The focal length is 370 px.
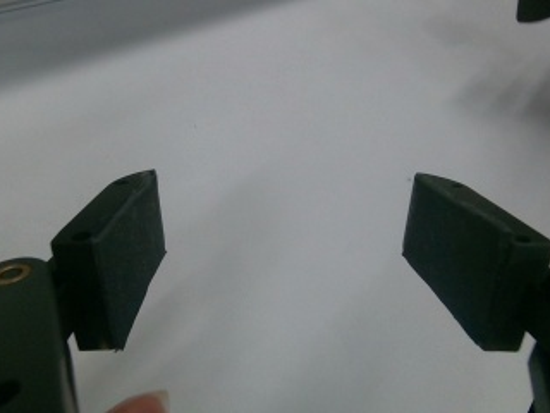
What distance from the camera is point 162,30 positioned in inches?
8.45

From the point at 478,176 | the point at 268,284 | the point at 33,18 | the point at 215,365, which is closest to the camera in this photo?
the point at 215,365

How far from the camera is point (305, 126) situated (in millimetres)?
218

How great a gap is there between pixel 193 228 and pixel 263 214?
0.115ft

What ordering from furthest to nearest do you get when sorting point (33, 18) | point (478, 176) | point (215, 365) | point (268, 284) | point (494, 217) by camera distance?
point (478, 176)
point (33, 18)
point (268, 284)
point (215, 365)
point (494, 217)

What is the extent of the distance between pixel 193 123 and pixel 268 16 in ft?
0.38

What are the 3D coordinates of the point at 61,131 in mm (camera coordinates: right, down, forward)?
(-96, -33, 161)

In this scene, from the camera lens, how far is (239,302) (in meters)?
0.15

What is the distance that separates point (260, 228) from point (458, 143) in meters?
0.17

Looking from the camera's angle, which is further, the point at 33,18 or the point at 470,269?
the point at 33,18

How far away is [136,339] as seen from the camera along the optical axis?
13.2cm

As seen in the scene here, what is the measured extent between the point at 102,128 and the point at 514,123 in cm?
30.9

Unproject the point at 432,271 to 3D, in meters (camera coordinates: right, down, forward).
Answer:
(0.042, 0.017, 0.100)

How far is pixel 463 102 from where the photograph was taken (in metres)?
0.29

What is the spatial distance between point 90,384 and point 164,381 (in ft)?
0.08

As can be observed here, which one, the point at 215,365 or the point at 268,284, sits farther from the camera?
the point at 268,284

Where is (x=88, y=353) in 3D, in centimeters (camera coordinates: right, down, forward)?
(-6.4, 5.1, 12.4)

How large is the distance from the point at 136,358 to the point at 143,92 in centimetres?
12.9

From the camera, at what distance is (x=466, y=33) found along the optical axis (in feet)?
1.16

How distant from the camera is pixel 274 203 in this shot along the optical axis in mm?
184

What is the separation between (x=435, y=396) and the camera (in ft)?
0.54

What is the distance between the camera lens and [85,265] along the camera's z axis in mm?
69

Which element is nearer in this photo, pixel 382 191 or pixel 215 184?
pixel 215 184
